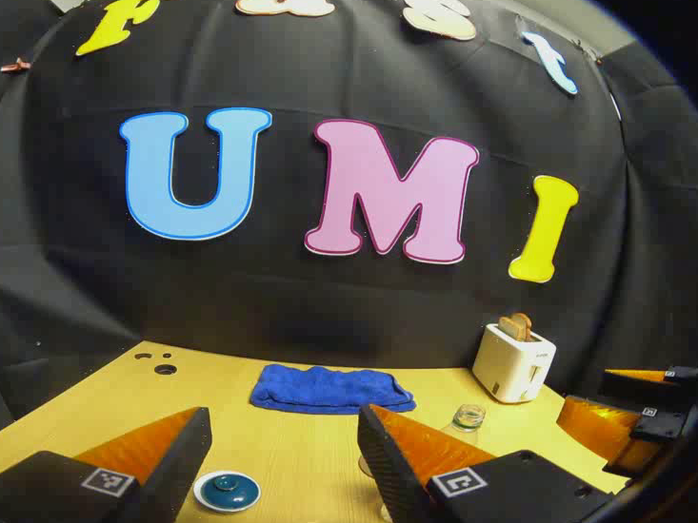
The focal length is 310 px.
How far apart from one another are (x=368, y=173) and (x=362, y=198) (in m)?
0.060

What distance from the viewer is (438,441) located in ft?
0.340

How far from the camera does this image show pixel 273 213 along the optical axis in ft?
2.006

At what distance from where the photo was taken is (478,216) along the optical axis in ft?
2.168

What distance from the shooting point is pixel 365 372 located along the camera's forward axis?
27.97 inches

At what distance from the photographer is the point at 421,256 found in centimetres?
67.3

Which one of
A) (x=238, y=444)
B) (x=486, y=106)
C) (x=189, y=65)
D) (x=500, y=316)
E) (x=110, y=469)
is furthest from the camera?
(x=500, y=316)

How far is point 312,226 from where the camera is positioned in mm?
630

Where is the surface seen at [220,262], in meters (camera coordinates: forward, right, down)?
(0.628, -0.277, 0.002)

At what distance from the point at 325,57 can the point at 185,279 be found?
0.651 metres

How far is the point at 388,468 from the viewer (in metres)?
0.092

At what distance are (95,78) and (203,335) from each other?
0.827 metres

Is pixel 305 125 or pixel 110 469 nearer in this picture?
pixel 110 469

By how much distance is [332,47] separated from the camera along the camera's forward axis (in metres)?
0.517

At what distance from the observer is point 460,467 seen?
0.079m

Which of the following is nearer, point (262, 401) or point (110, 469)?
point (110, 469)

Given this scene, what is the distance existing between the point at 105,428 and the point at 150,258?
440 millimetres

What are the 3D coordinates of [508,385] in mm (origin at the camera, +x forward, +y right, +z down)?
(580, 383, 305)

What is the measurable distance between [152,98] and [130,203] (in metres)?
0.285

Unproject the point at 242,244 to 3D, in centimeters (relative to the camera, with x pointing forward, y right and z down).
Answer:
(62.3, -22.3, -4.1)

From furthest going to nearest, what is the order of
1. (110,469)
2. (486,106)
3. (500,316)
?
1. (500,316)
2. (486,106)
3. (110,469)

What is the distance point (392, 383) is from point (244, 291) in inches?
16.42

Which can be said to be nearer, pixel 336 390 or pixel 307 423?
pixel 307 423
